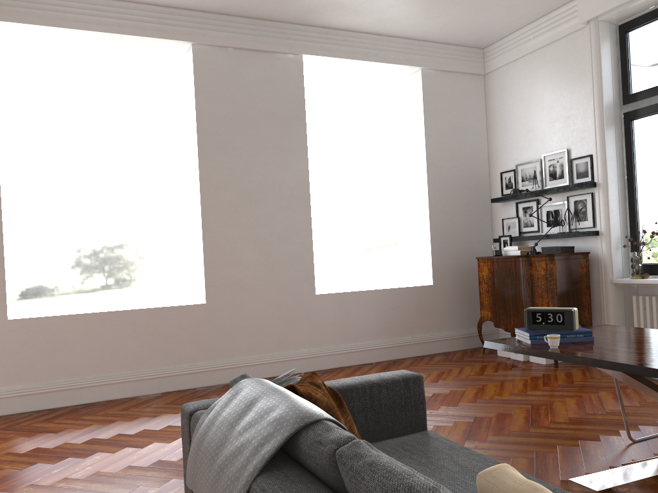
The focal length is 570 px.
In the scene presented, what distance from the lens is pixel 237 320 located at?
6212 millimetres

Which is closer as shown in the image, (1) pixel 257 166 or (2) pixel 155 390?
(2) pixel 155 390

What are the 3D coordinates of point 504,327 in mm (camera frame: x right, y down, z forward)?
(2030, 788, 6579)

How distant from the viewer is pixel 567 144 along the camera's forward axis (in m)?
6.50

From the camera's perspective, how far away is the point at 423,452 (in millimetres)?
2535

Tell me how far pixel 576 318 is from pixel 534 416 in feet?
4.89

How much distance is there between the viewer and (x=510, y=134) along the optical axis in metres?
7.31

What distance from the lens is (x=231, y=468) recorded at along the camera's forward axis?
183cm

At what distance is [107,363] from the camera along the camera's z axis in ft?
18.5

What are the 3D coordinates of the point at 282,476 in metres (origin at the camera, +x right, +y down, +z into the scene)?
(-0.14, 0.64, 1.66)

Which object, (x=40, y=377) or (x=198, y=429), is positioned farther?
(x=40, y=377)

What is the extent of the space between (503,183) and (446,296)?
165 cm

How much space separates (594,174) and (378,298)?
9.13 feet

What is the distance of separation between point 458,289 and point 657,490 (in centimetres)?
460

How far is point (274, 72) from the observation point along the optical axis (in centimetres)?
645

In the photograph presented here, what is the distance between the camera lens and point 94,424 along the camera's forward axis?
477 cm

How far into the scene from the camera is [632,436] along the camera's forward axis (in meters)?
3.75

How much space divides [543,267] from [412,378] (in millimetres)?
3656

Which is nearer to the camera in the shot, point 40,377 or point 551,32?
point 40,377

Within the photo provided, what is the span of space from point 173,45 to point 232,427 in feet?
16.9

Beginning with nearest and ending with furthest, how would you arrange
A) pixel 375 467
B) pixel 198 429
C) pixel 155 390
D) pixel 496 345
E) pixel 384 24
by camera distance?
pixel 375 467
pixel 198 429
pixel 496 345
pixel 155 390
pixel 384 24

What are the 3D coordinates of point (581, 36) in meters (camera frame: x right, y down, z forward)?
(2.78, -2.45, 6.25)

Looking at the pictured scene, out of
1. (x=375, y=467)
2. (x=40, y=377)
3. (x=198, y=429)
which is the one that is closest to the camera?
(x=375, y=467)
